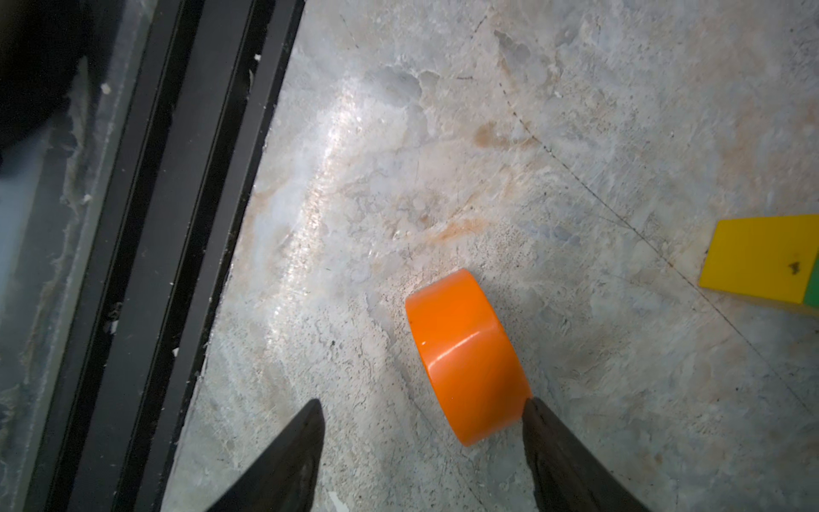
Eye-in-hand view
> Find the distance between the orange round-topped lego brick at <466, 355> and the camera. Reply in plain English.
Somewhere near 107 mm.
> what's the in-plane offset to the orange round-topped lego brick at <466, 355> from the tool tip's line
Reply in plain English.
Go 18 mm right and 8 mm up.
